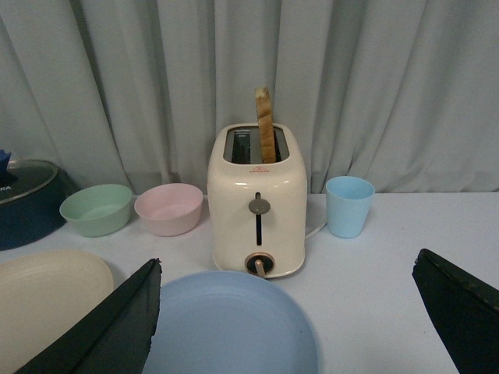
The width across the toaster near column 257, row 199 works out to 121 mm.
Of the toaster near column 257, row 199 and the cream plate near column 51, row 288, the one sitting further away is the cream plate.
The blue plate near column 226, row 321 appears at a camera distance of 371 mm.
